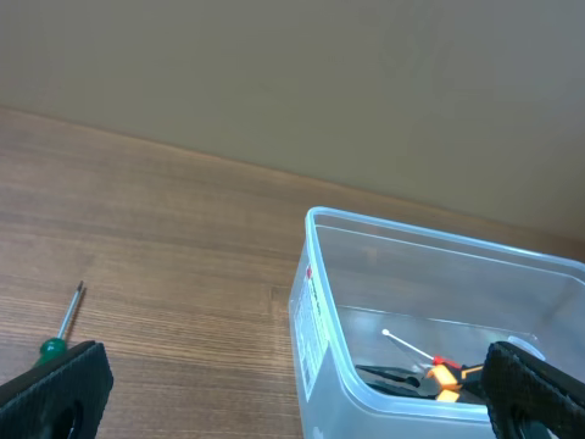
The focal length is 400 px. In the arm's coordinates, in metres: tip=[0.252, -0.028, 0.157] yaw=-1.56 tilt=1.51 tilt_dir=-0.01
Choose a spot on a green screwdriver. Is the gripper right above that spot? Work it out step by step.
Green screwdriver: at (50, 348)
Going straight down, the gripper lands: below the image
Error right in the image ≈ -0.118 m
Error up in the image ≈ 0.112 m
Image right, in the arm's axes = (cos(yaw), sin(yaw)) = (cos(-1.56), sin(-1.56)) = (0.011, -1.000)
Image up, in the arm's axes = (-sin(yaw), cos(yaw)) = (1.000, 0.011)
Move = error right × image right + error up × image up = -0.118 × (0.011, -1.000) + 0.112 × (1.000, 0.011) = (0.111, 0.119) m
Target = tip + move = (0.252, -0.028) + (0.111, 0.119) = (0.363, 0.091) m
Length of the move = √(0.111² + 0.119²) = 0.163 m
Lined up (within 0.02 m)? 0.163 ≥ 0.02, so no
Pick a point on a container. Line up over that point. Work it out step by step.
Container: at (462, 293)
Going straight down, the gripper lands: below the image
Error right in the image ≈ 0.211 m
Error up in the image ≈ 0.244 m
Image right, in the arm's axes = (cos(yaw), sin(yaw)) = (cos(-1.56), sin(-1.56)) = (0.011, -1.000)
Image up, in the arm's axes = (-sin(yaw), cos(yaw)) = (1.000, 0.011)
Move = error right × image right + error up × image up = 0.211 × (0.011, -1.000) + 0.244 × (1.000, 0.011) = (0.246, -0.208) m
Target = tip + move = (0.252, -0.028) + (0.246, -0.208) = (0.498, -0.236) m
Length of the move = √(0.246² + (-0.208)²) = 0.322 m
Lined up before moving (within 0.02 m)? 0.322 ≥ 0.02, so no
